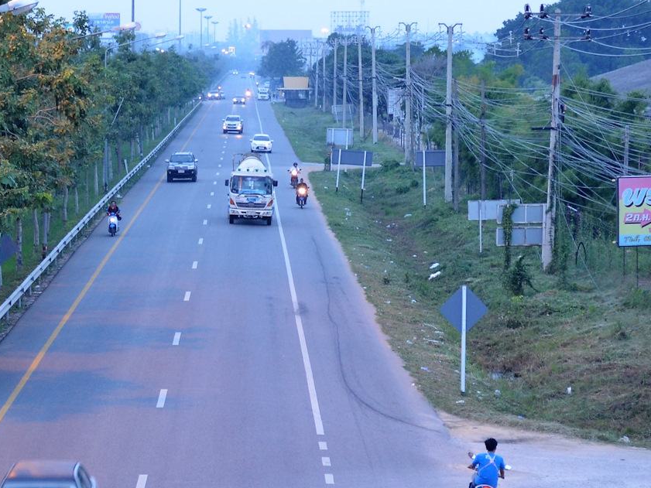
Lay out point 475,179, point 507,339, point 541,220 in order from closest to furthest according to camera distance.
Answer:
1. point 507,339
2. point 541,220
3. point 475,179

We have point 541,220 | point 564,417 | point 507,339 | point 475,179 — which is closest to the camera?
point 564,417

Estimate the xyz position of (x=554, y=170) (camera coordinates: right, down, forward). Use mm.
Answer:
(7335, -2352, 39923)

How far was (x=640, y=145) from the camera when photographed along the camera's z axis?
43227 mm

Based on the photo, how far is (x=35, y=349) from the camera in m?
28.4

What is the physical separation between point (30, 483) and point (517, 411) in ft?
43.1

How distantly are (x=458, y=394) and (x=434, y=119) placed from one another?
4909cm

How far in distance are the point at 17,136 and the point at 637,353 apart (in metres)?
15.9

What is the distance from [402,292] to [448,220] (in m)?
16.0

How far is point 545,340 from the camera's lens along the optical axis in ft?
106

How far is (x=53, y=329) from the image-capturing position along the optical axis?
30.7 metres

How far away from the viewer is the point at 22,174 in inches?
1097

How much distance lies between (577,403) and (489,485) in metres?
9.86

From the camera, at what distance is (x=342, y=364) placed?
28002 millimetres

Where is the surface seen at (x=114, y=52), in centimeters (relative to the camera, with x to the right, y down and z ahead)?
(-1167, -1060, 6671)

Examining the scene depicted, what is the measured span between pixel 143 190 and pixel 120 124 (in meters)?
4.36

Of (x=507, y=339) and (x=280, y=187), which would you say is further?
(x=280, y=187)

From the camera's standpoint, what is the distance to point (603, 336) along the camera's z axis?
102 feet

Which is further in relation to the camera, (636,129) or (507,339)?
(636,129)

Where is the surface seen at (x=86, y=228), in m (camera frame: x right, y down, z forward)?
(-9.70, -0.64, 48.51)

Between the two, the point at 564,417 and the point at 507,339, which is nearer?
the point at 564,417

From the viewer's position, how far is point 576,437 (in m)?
23.6

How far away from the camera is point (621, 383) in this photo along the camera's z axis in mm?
26963
